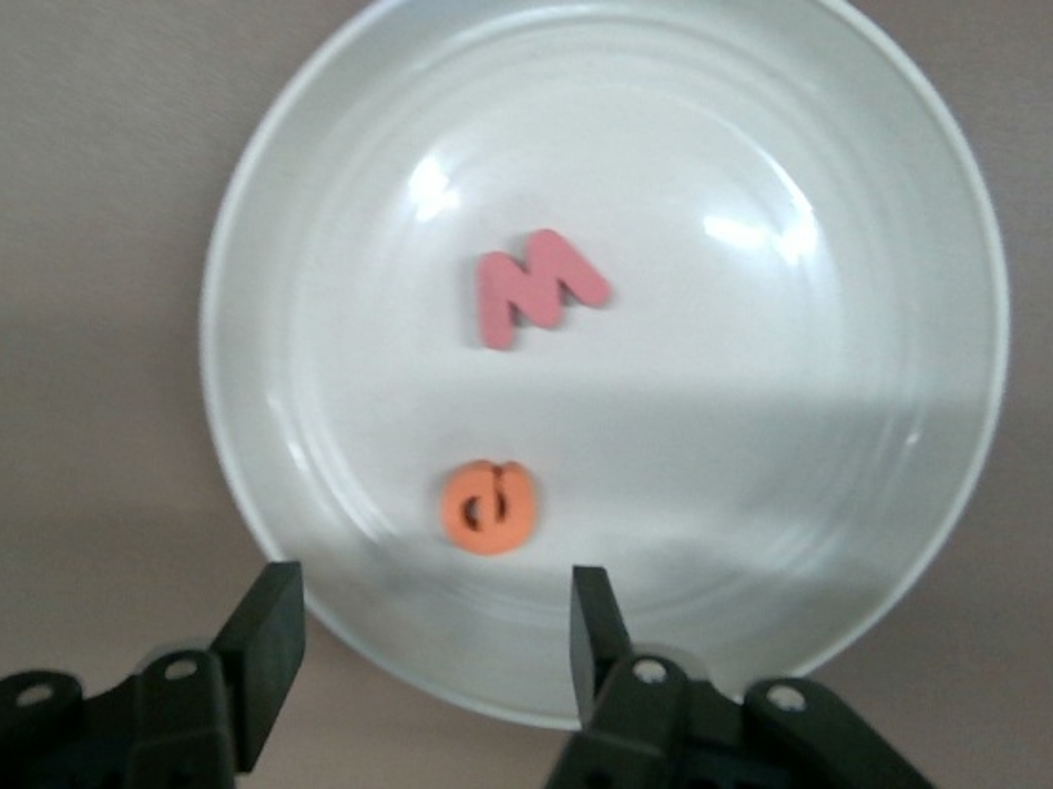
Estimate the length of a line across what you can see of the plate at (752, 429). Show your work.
Real size ≈ 19.8 cm
Edge pixels: (207, 401), (999, 239)
Size in the image = √((999 − 207)² + (401 − 239)²) = 808 px
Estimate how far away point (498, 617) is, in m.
0.204
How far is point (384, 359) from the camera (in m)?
0.200
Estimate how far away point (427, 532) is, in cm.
20.4
